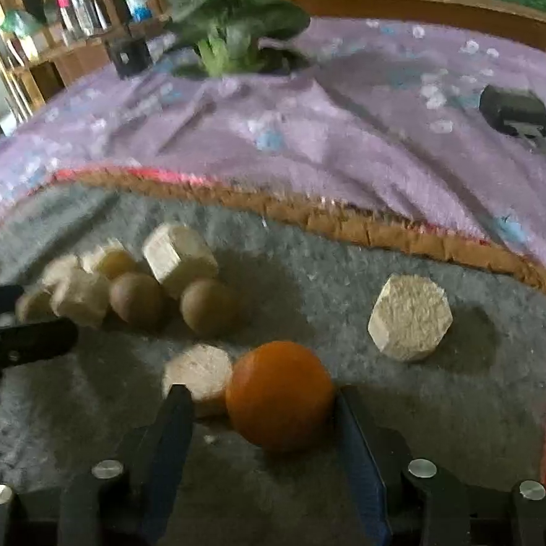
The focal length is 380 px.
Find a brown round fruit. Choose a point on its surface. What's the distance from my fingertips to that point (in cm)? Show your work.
Where the fingertips would meet: at (259, 404), depth ≈ 12.9 cm
Brown round fruit: at (136, 293), depth ≈ 15.4 cm
Forward = object depth - fingertip depth = 15.4 - 12.9 = 2.5 cm
Right of the fingertips ≈ -5.1 cm
Down from the fingertips ≈ -3.9 cm
Straight-line distance = √(forward² + right² + down²) = √(2.5² + (-5.1)² + (-3.9)²) = 6.9 cm
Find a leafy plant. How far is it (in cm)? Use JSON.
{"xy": [229, 14], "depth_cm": 29.0}
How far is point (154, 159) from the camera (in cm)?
26.5
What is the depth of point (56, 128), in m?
0.40
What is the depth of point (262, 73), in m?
0.33
